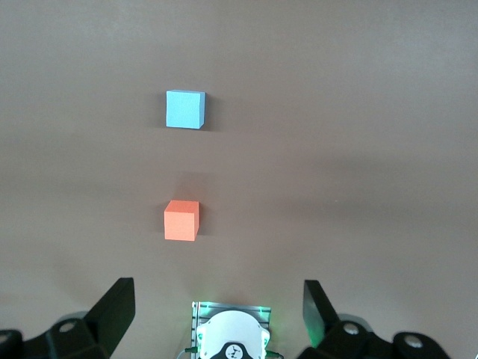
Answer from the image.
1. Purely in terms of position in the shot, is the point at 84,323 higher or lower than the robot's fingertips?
Lower
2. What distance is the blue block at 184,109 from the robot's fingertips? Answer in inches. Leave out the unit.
15.5
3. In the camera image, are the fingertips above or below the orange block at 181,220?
Below
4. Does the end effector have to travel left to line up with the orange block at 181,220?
Yes
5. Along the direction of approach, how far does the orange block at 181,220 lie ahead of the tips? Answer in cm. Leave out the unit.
40.7
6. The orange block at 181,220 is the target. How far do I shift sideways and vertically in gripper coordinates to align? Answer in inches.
left by 4.0; down by 2.6
